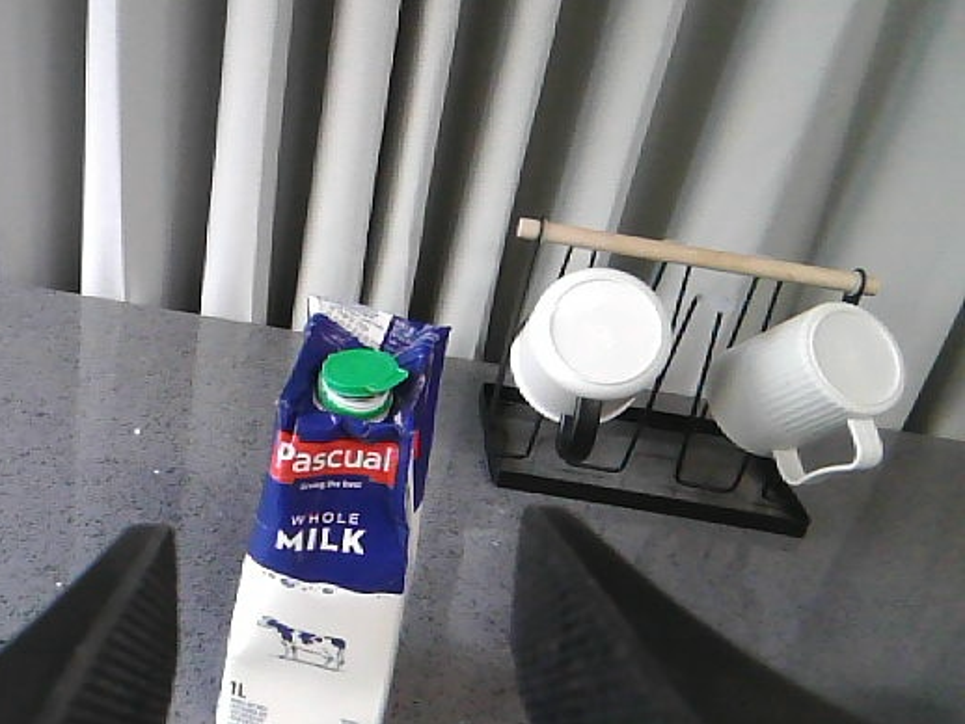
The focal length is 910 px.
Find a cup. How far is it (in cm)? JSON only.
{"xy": [822, 371], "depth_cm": 56.6}
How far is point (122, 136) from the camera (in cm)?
74.2
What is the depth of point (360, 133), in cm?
72.5
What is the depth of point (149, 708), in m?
0.10
